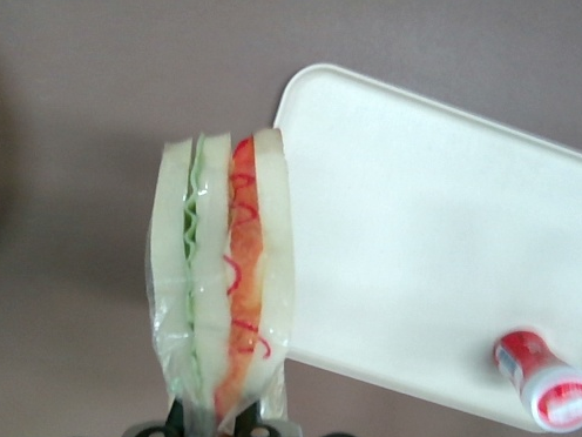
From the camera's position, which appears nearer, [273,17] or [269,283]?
[269,283]

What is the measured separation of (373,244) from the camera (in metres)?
0.425

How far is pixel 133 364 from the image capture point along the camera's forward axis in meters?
0.463

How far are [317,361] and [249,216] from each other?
1.154 ft

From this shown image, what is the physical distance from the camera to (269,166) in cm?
14.8

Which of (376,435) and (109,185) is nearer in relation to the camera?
(109,185)

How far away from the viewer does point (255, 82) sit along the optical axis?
397mm

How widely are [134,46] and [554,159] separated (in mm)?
375

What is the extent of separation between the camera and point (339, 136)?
404 millimetres

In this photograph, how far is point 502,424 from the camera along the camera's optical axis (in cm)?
46.9

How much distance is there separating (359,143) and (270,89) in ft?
0.295

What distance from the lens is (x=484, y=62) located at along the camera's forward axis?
0.390 meters

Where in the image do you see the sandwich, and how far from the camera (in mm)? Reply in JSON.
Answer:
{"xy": [220, 277], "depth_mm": 130}

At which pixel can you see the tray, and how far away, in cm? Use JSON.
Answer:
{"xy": [451, 267], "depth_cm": 42.9}

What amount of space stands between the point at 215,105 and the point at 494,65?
237 millimetres

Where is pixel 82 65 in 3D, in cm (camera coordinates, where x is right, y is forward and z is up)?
(-18.0, 39.6, 13.2)

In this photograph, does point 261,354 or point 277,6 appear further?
point 277,6

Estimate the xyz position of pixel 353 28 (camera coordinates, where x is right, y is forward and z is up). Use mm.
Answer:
(51, 386, 155)

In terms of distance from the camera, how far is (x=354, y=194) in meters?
0.415
